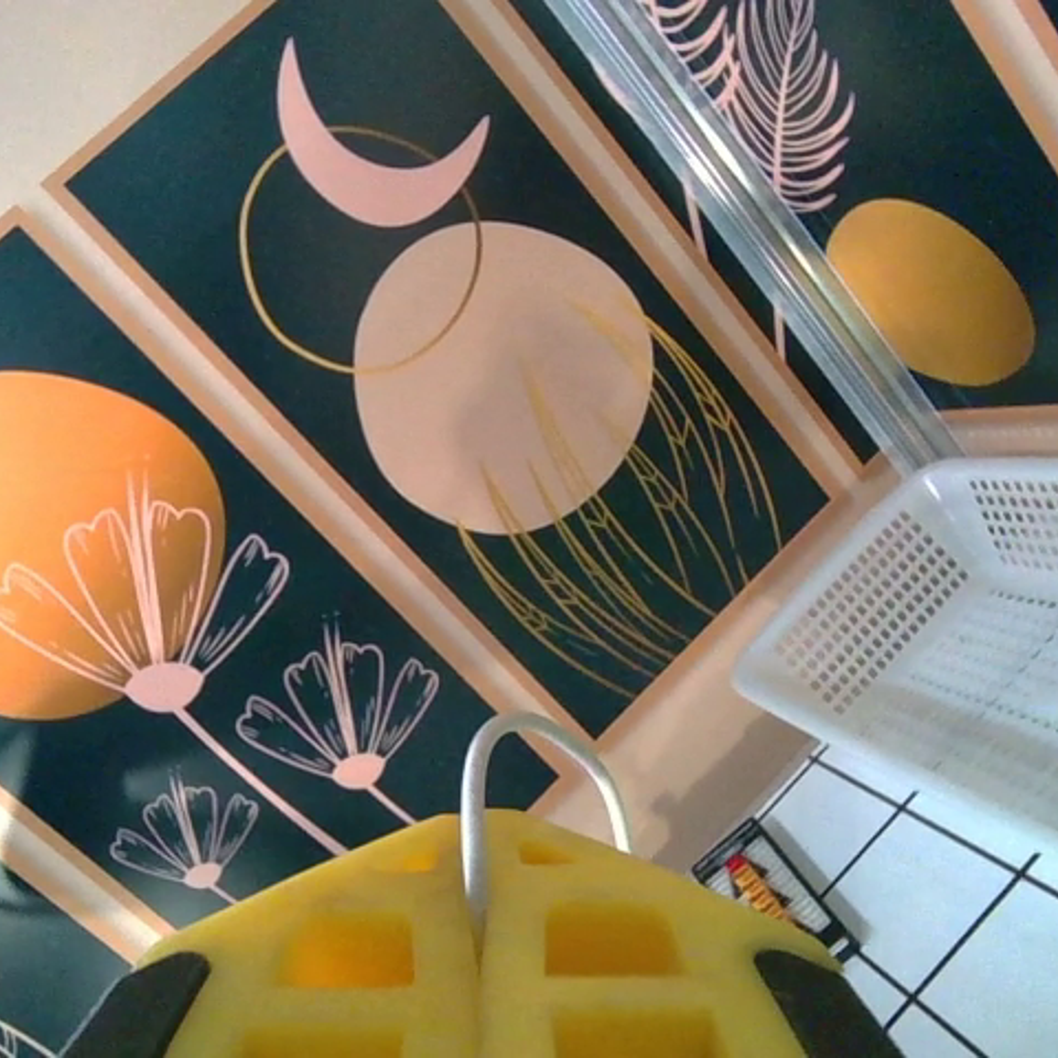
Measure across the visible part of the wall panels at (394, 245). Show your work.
Physical size ≈ 61.6 cm
Edges: (206, 46), (730, 600)
Size in pixels = sqrt((730 - 206)^2 + (600 - 46)^2) = 763 px
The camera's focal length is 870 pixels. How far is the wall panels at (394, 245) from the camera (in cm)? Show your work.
Distance = focal length * physical size / size in pixels = 870 * 61.6 / 763 = 70.2 cm
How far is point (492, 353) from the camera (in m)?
0.709
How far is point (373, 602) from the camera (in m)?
0.709
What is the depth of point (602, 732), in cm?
76.6
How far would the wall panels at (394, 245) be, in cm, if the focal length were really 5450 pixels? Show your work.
Distance = focal length * physical size / size in pixels = 5450 * 61.6 / 763 = 440.0 cm
